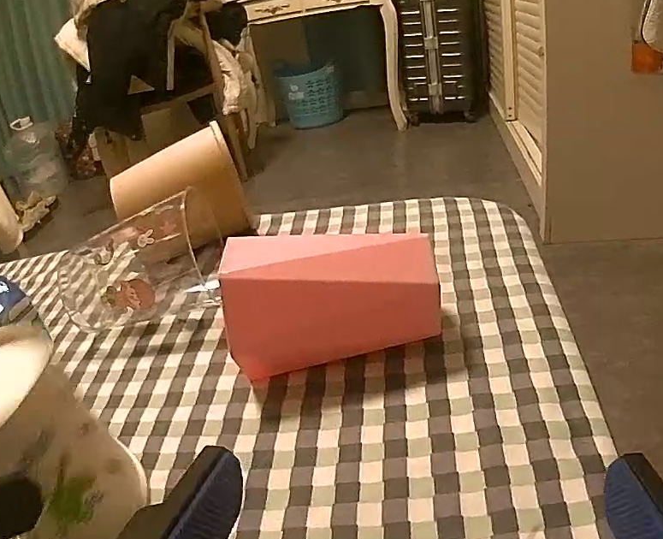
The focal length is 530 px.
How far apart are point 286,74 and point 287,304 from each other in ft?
7.941

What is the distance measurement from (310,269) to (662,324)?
1.007 m

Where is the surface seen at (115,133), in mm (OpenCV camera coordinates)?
(-836, -519, 1863)

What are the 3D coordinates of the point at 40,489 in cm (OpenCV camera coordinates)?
(-10.4, 7.1, 15.1)

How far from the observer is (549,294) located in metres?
0.269

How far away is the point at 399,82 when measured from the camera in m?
2.208

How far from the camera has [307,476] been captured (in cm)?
20.0

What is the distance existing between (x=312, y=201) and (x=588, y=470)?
162.7 cm

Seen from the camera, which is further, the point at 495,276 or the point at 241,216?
the point at 241,216

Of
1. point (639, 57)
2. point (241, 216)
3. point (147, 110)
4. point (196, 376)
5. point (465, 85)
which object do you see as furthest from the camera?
point (465, 85)

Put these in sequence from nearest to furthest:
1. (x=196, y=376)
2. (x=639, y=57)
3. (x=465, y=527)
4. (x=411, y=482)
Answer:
(x=465, y=527) < (x=411, y=482) < (x=196, y=376) < (x=639, y=57)

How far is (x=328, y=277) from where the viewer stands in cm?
22.8

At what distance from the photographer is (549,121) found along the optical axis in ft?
3.583

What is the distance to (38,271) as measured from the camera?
1.423 ft

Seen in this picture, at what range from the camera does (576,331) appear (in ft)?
3.246

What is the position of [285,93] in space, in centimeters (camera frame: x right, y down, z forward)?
(-24.4, -85.0, 247.1)

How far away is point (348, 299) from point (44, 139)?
9.266 feet

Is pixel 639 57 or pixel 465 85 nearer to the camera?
pixel 639 57

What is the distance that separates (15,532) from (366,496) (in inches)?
4.98

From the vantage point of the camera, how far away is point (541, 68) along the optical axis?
3.744 feet

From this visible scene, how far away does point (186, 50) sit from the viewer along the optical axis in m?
1.717

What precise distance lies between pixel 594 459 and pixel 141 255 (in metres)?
0.248

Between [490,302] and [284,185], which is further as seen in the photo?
[284,185]
